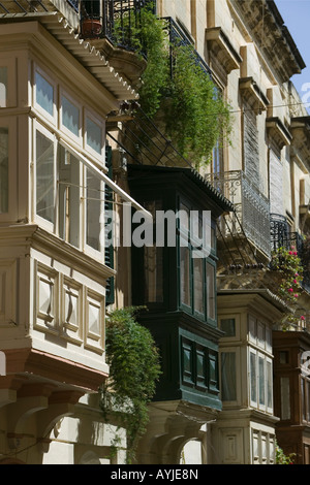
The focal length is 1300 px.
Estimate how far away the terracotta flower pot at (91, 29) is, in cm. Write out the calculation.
Endpoints: (81, 28), (101, 28)
Actual size ≈ 32.6 cm
Size in the image = 101 - 81 = 20 px
Depth = focal length * actual size / size in the image = 1300 * 32.6 / 20 = 2119.0 cm
